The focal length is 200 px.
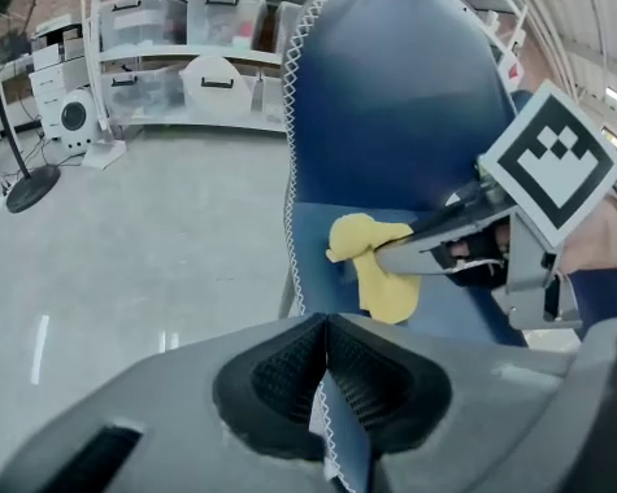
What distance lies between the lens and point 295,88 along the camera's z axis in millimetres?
144

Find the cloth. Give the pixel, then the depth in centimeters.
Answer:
(372,261), 18.7 centimeters

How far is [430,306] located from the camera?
0.25 metres

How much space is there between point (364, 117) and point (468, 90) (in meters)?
0.20

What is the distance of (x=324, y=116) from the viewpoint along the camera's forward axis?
0.600ft

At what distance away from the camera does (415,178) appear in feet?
0.98

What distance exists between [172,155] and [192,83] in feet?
1.43

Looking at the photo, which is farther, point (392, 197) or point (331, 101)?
point (392, 197)

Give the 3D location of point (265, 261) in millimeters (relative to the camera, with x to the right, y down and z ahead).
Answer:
(-164, 58, 750)

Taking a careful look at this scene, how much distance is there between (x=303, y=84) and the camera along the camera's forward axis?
0.14 meters

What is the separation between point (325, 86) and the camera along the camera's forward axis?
151 millimetres

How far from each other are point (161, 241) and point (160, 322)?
12.43 inches

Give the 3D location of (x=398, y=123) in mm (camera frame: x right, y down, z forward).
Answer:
(119, -162, 213)

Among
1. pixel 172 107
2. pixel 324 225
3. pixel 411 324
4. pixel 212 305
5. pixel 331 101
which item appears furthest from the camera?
pixel 172 107

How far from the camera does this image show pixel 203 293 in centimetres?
62.6

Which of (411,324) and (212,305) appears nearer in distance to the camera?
(411,324)

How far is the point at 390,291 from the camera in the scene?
0.18 metres

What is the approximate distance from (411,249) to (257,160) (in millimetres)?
1177
